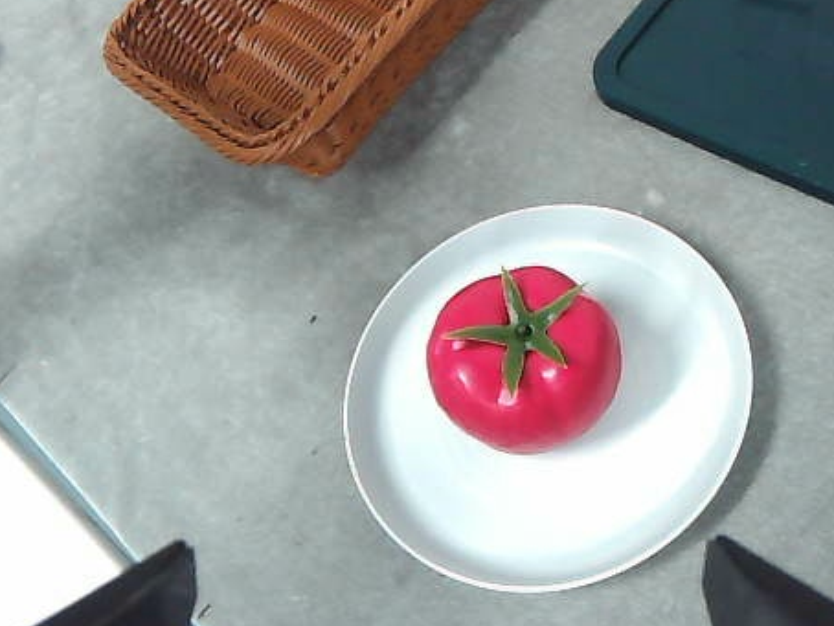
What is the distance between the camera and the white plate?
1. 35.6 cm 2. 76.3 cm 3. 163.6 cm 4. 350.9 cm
1

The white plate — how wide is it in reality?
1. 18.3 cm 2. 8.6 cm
1

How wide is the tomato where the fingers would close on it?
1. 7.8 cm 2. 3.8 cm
1

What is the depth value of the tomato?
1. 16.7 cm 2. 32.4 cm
2

